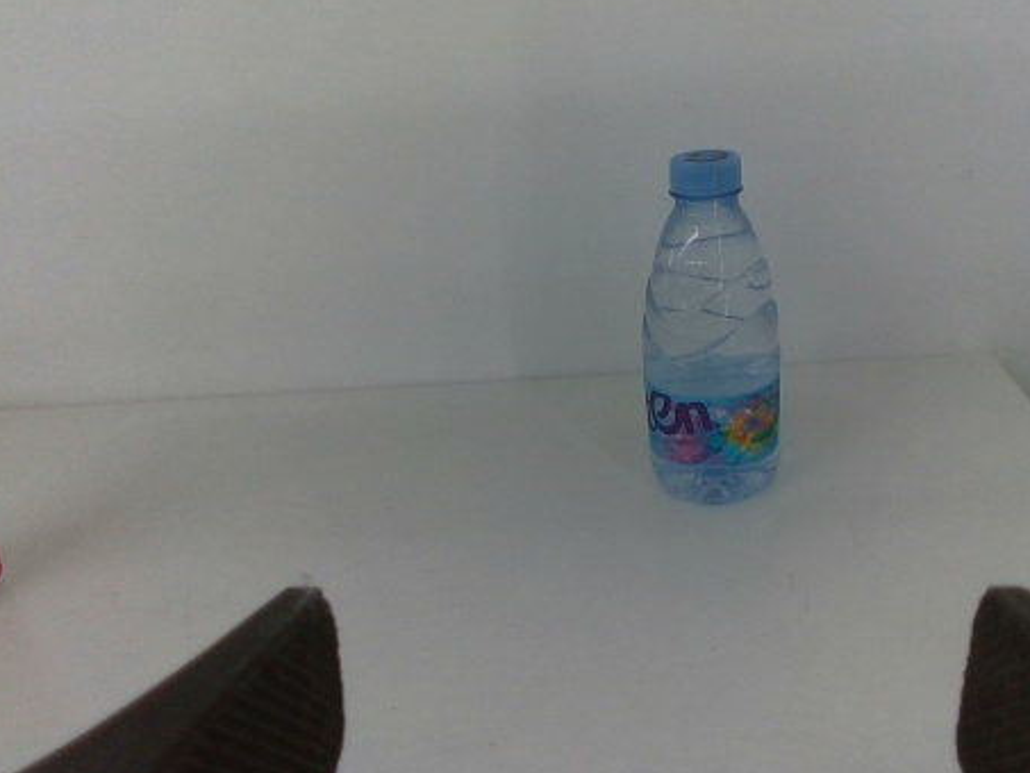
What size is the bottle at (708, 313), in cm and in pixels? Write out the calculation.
True size ≈ 16.6 cm
Opposite edges: (699, 150), (719, 502)
Size in the image = √((719 − 699)² + (502 − 150)²) = 353 px
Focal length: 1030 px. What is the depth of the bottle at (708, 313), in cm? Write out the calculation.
Depth = focal length × true size / size in the image = 1030 × 16.6 / 353 = 48.4 cm
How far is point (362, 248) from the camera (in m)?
0.627
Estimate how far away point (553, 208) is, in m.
0.613
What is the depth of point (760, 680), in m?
0.398
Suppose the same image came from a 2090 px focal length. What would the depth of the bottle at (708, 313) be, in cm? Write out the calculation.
Depth = focal length × true size / size in the image = 2090 × 16.6 / 353 = 98.3 cm
